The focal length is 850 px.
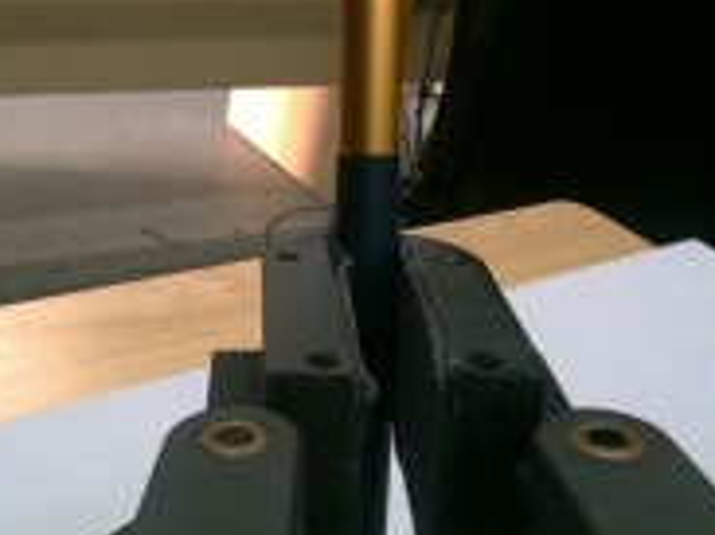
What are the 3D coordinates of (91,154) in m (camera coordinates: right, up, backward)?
(-0.676, 0.288, -2.111)

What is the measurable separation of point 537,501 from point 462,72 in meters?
1.54

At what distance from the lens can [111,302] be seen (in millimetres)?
433

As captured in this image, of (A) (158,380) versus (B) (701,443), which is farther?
(B) (701,443)

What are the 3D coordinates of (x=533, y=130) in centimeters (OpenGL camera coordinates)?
(30.1, 23.7, -152.0)

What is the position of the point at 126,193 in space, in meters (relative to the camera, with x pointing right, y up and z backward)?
(-0.549, 0.176, -1.979)

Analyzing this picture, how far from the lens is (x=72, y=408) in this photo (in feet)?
1.09

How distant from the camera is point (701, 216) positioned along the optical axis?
1.23m

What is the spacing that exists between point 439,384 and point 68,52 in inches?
60.82

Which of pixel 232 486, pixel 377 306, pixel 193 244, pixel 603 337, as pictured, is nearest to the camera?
pixel 232 486

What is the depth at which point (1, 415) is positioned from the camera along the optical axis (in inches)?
13.56

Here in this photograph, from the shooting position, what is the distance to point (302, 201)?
6.973 feet

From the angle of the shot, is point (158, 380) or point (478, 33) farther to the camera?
point (478, 33)

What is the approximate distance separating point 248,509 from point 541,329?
42.4 cm

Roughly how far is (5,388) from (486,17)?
4.243ft

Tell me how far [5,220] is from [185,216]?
398 mm

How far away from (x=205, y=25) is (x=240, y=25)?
7.8 centimetres

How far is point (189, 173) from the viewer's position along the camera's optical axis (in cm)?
214.2

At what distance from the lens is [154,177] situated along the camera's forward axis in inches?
81.63

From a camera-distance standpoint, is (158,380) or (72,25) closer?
(158,380)

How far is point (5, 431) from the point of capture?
31.2cm

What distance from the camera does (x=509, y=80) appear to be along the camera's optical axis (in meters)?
1.53

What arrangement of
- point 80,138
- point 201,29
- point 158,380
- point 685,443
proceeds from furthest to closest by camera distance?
1. point 80,138
2. point 201,29
3. point 685,443
4. point 158,380
